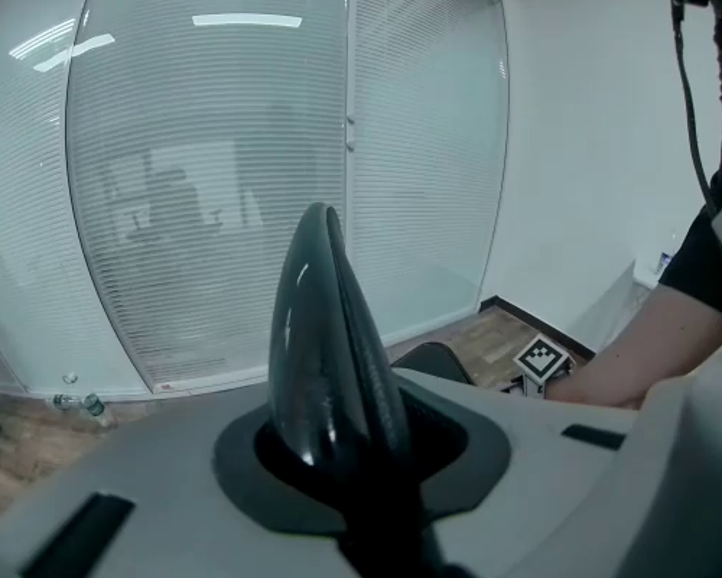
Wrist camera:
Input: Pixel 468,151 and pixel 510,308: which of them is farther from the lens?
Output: Pixel 510,308 is further away.
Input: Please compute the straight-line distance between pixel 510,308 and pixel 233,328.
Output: Estimated: 2.206 metres.
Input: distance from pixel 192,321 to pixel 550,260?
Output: Estimated: 2.392 metres.
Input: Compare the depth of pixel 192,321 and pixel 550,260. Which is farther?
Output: It would be pixel 550,260.
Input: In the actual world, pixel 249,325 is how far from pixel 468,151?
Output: roughly 1.579 metres
